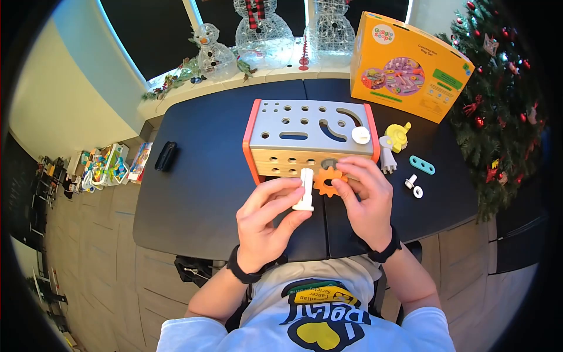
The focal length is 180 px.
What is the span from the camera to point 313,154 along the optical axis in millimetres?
327

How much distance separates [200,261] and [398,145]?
88.0cm

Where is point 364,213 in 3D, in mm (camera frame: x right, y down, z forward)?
(120, 59, 228)

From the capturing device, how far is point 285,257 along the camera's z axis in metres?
0.296

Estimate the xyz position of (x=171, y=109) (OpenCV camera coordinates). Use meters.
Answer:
(-0.480, -0.280, 0.671)

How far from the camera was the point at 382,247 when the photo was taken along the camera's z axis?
22.9 centimetres

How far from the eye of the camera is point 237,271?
0.248 meters

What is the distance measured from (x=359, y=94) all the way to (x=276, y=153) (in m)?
0.416

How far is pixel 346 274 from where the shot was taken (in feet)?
1.331

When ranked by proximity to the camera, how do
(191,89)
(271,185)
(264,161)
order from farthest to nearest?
(191,89) → (264,161) → (271,185)

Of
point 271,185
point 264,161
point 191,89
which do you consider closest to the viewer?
point 271,185

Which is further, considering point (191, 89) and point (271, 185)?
point (191, 89)

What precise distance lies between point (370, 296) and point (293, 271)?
0.258 metres

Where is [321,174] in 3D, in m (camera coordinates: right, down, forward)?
(0.064, 0.004, 0.270)

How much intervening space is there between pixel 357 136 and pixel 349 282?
0.365m

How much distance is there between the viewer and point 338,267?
419 mm

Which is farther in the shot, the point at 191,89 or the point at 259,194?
the point at 191,89

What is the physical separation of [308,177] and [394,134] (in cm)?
37.8

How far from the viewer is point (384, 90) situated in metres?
0.482

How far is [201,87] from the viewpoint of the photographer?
1319 mm

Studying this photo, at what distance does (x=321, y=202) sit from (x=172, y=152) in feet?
1.646

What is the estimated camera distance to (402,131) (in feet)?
1.436

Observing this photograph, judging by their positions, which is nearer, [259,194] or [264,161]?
[259,194]
